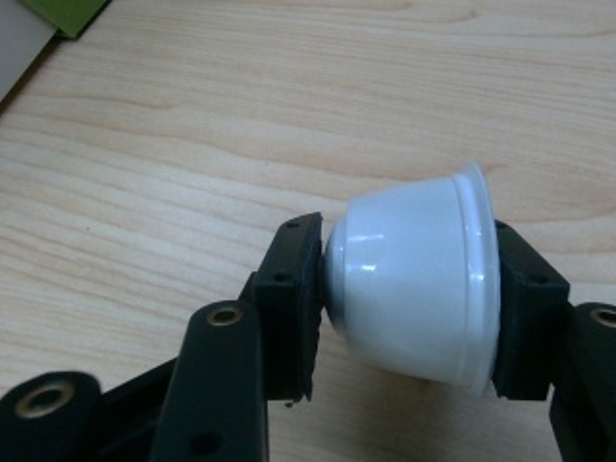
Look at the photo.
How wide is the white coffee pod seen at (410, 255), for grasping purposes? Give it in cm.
3.4

